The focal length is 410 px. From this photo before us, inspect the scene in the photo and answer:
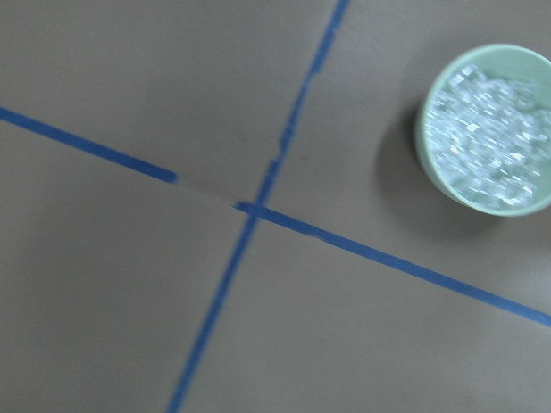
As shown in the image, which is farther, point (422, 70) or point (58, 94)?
point (422, 70)

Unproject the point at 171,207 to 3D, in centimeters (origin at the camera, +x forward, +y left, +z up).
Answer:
(34.5, 8.6, -0.1)

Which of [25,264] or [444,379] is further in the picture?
[444,379]

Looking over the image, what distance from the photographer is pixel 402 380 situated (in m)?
0.36

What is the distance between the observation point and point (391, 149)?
369 mm

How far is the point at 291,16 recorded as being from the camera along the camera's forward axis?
1.194 feet

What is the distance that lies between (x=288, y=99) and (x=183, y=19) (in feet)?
0.37

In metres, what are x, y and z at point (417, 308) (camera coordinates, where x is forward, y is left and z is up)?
(0.366, -0.126, -0.091)

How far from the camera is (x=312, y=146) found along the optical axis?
360 millimetres

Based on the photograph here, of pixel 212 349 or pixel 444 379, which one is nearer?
pixel 212 349

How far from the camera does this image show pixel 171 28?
0.35 metres

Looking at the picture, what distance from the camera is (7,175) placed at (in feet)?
1.09

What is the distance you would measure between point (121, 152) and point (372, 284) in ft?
0.79

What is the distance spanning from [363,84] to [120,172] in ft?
0.73

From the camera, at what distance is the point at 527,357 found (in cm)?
37.7

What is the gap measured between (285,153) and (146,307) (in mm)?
173

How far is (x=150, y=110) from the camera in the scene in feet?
1.14

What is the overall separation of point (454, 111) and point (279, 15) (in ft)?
0.56

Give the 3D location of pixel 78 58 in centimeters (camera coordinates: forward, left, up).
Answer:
(34.1, 16.2, 12.2)

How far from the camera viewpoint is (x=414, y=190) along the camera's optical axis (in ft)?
1.21

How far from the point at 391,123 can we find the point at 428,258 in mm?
125
